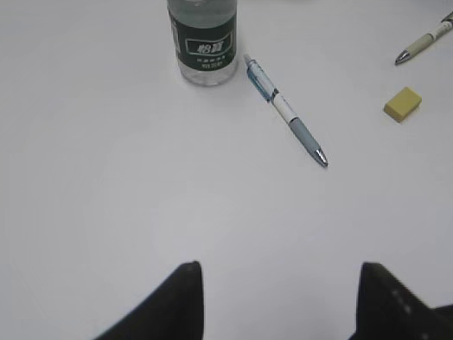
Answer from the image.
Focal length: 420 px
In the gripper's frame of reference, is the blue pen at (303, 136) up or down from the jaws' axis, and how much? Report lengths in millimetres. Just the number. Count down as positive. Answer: 28
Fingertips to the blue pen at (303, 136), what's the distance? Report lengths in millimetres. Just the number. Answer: 287
